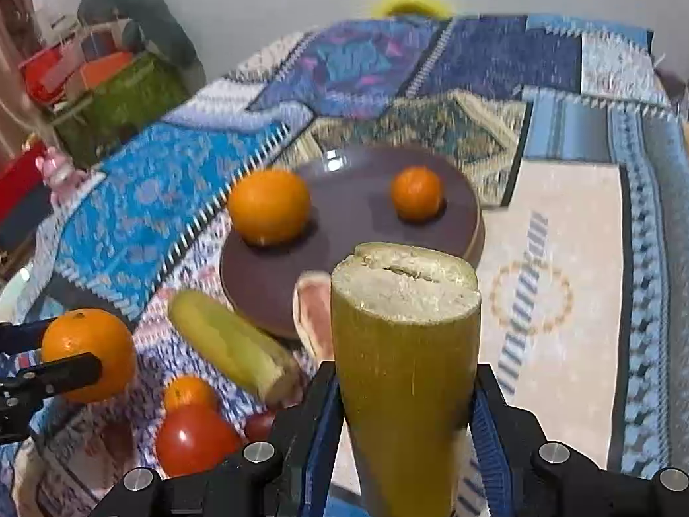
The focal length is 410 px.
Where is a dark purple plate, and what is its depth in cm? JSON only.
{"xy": [349, 183], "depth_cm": 33.8}
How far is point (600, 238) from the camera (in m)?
0.263
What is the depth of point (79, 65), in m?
1.012
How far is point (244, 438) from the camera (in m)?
0.206
